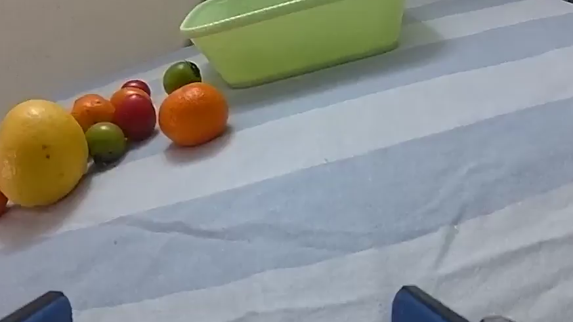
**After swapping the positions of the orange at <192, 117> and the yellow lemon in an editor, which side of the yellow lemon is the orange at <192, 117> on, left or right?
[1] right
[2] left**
[2]

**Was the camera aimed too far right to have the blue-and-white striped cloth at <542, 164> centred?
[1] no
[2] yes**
[1]

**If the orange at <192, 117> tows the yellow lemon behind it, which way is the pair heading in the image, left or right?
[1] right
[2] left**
[1]

